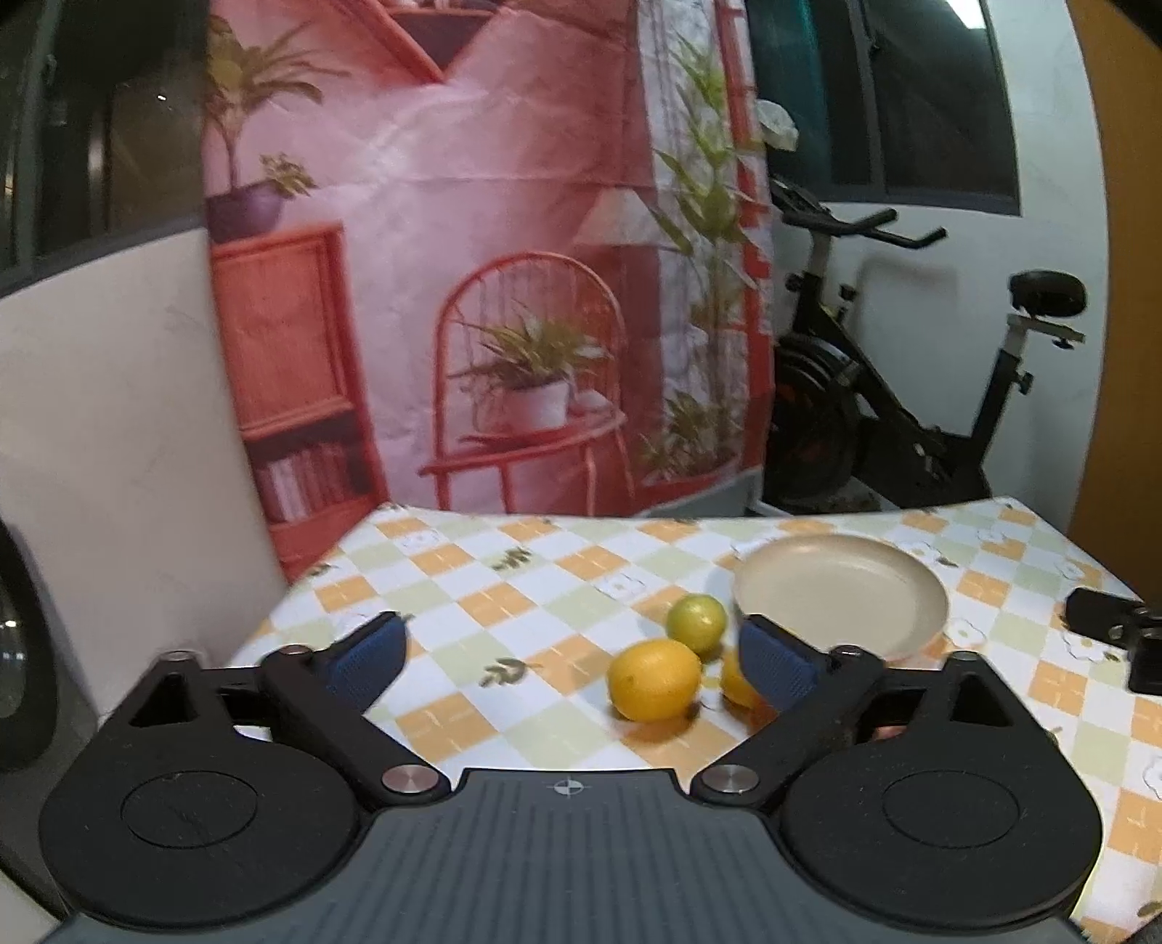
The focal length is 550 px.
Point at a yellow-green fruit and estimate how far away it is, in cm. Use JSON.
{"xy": [696, 621], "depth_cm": 39.4}
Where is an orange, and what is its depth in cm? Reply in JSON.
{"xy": [655, 680], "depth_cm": 32.5}
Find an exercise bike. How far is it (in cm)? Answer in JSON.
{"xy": [841, 428], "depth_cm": 134.5}
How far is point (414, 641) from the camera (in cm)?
44.1
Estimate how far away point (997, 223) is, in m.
0.98
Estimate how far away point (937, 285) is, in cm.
120.8
